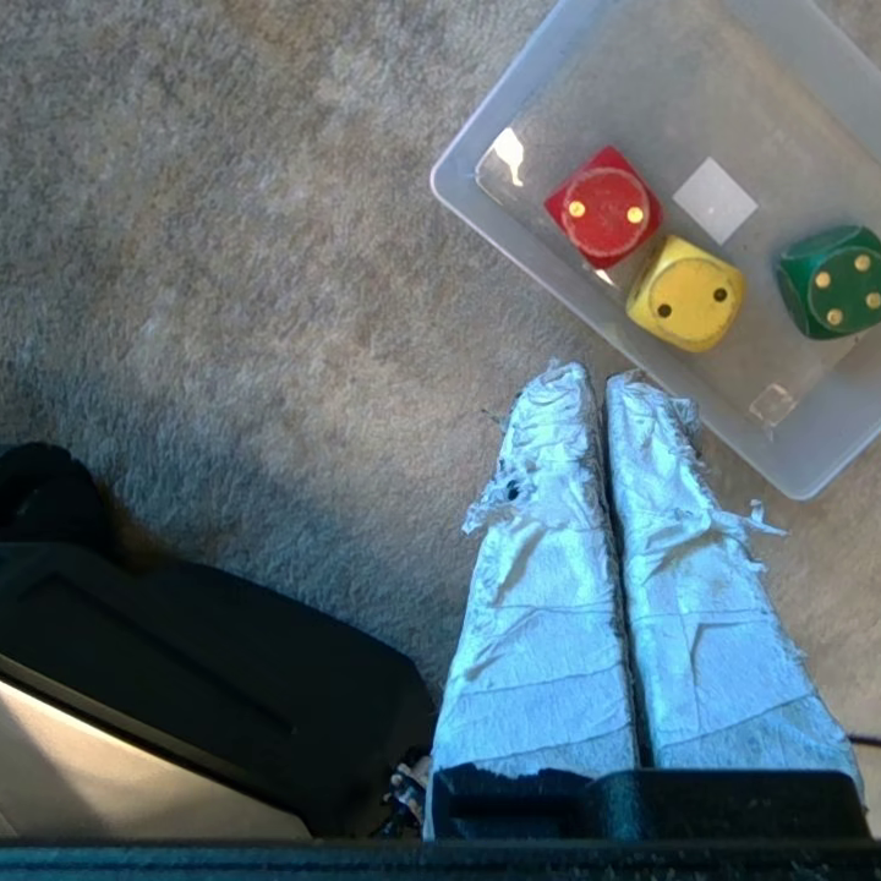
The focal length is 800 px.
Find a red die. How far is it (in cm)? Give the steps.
Position in the image: (605, 209)
Opposite edges: (575, 172), (637, 248)
Apparent size = sqrt((637 - 575)^2 + (248 - 172)^2) = 98 px
True size: about 4.9 cm
Distance = focal length * true size / apparent size = 800 * 4.9 / 98 = 40.0 cm
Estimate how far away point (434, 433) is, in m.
0.500
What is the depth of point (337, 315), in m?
0.475
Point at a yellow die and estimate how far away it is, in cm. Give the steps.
Position in the image: (687, 297)
Opposite edges: (643, 272), (731, 322)
Apparent size = sqrt((731 - 643)^2 + (322 - 272)^2) = 101 px
True size: about 5.3 cm
Distance = focal length * true size / apparent size = 800 * 5.3 / 101 = 42.0 cm
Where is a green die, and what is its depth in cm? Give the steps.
Position in the image: (833, 267)
Opposite edges: (821, 232), (855, 333)
Apparent size = sqrt((855 - 821)^2 + (333 - 232)^2) = 107 px
True size: about 5.6 cm
Distance = focal length * true size / apparent size = 800 * 5.6 / 107 = 41.9 cm
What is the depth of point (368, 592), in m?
0.540
